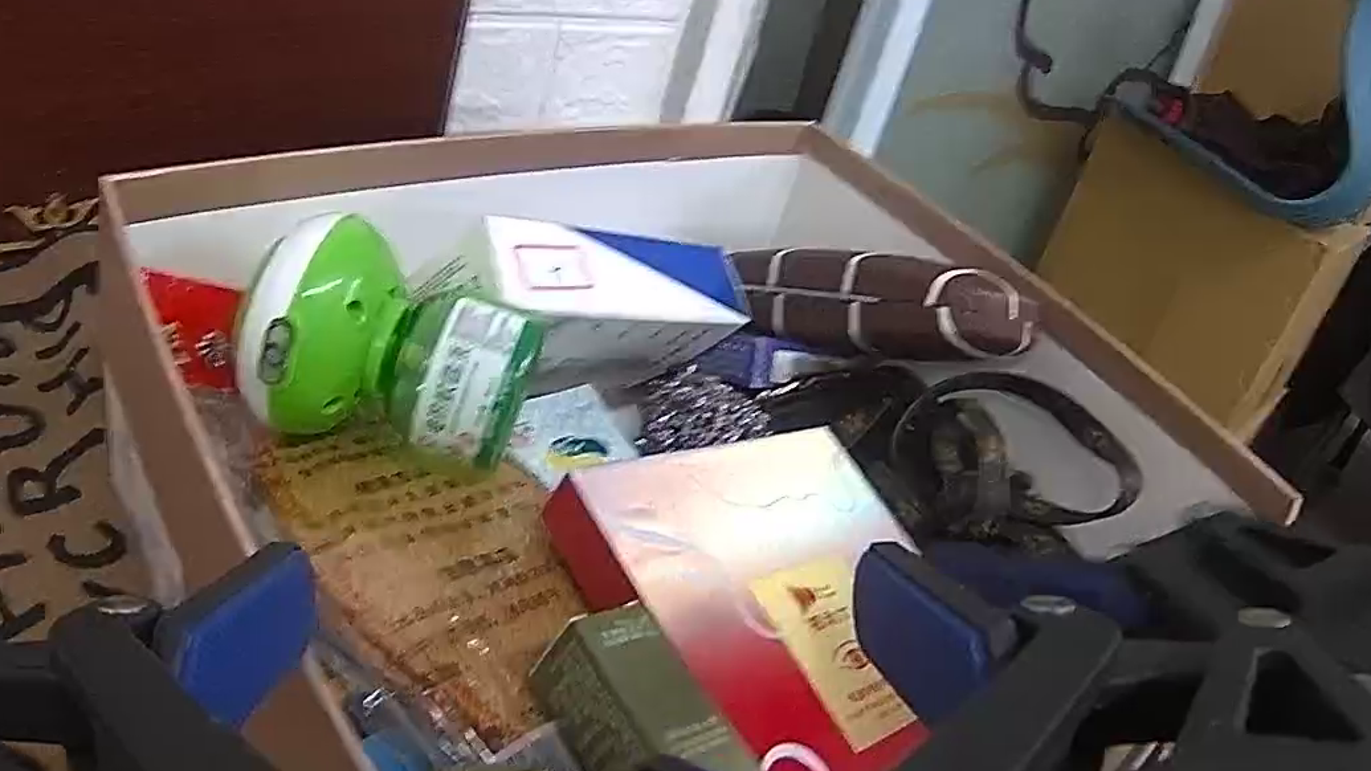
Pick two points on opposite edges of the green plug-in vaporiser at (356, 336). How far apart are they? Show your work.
Actual size ≈ 7.4 cm
Endpoints: (248, 301), (523, 392)
Size in pixels = √((523 − 248)² + (392 − 301)²) = 290 px
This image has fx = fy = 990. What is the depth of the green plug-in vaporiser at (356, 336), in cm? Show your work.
Distance = focal length × actual size ÷ size in pixels = 990 × 7.4 ÷ 290 = 25.3 cm
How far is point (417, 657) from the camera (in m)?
0.207
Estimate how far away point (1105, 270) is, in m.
1.026
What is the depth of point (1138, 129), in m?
0.962
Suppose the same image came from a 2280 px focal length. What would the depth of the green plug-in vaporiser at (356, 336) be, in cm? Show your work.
Distance = focal length × actual size ÷ size in pixels = 2280 × 7.4 ÷ 290 = 58.2 cm
